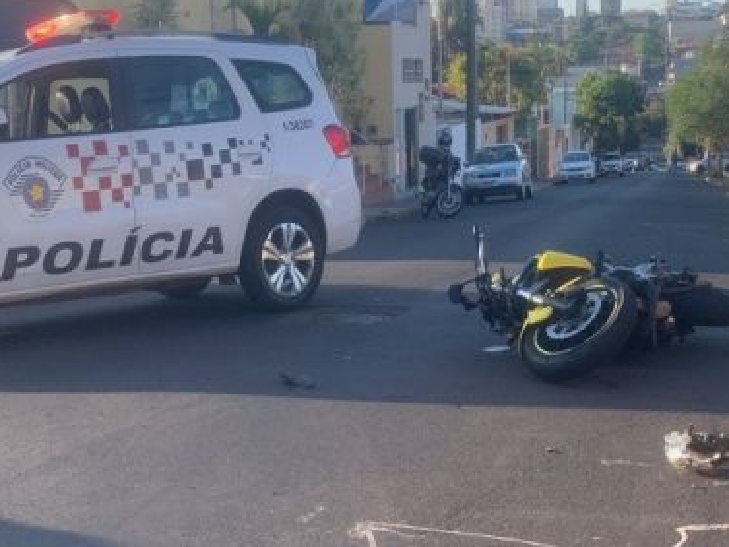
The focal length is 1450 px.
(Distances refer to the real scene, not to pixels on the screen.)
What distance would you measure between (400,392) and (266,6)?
25.0m

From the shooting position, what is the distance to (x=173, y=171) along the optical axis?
10228 mm

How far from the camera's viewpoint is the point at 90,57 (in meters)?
10.0

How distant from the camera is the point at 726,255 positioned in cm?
1635

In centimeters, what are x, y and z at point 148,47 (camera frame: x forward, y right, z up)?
(1030, -152, 159)

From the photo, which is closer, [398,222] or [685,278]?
[685,278]

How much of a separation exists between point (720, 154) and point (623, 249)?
62548mm

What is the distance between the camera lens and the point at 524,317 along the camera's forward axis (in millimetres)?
8708

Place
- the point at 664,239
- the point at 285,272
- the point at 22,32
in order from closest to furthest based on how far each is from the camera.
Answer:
the point at 285,272, the point at 664,239, the point at 22,32

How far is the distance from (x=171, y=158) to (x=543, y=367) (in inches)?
135

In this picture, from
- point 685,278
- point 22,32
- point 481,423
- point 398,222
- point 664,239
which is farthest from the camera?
point 398,222

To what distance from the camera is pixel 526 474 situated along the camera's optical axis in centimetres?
637

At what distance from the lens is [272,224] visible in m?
10.9

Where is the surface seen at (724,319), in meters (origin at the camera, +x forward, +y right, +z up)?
(8.91, 2.24, -0.28)

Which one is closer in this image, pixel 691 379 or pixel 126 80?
pixel 691 379

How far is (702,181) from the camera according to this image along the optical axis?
65.9 m

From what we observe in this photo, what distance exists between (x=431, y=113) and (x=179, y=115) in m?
46.0

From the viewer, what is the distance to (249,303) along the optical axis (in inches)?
450

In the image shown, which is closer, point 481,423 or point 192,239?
point 481,423

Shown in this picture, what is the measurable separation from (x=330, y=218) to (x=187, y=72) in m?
1.63

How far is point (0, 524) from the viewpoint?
581cm

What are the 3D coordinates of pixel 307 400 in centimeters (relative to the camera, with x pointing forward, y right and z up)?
(787, -31, -69)

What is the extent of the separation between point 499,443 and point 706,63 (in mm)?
68999
